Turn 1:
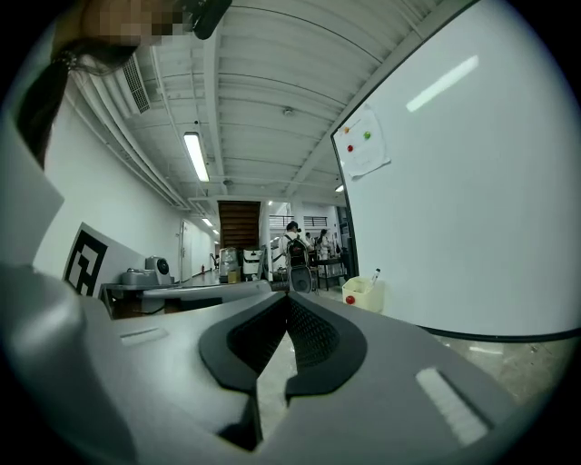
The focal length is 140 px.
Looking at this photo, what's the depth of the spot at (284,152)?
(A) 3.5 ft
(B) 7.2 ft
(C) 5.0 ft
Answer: B
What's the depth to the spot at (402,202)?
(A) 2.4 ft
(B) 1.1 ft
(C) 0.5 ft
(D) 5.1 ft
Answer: B
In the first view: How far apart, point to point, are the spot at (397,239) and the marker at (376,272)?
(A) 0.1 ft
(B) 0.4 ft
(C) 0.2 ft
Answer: B
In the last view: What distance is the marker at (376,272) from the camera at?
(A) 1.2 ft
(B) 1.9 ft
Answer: A
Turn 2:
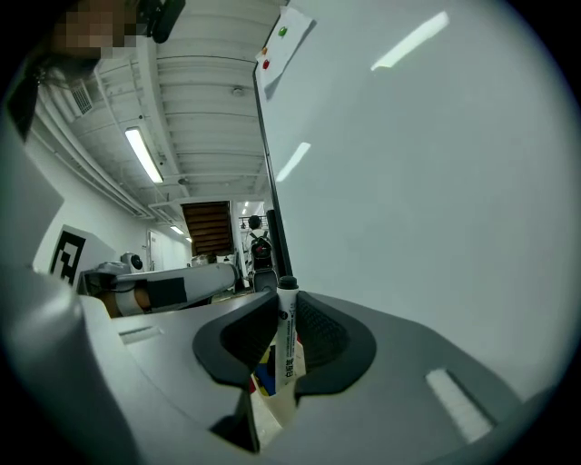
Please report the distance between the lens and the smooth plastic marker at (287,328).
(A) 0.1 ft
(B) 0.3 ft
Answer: B
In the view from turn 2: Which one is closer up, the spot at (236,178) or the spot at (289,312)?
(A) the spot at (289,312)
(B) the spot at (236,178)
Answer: A
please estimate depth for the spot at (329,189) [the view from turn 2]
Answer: 0.4 ft
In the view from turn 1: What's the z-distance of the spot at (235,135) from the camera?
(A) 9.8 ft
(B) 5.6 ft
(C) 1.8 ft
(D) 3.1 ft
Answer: B
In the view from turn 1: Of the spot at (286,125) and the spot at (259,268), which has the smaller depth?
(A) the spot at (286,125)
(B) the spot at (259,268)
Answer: A
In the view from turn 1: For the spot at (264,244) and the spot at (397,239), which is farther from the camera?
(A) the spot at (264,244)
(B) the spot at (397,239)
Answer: A
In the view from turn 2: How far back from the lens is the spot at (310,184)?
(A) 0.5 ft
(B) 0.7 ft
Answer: A
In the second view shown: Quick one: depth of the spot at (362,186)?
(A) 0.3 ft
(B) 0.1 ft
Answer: A
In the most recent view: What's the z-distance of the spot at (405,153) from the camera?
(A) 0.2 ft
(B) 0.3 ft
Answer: A
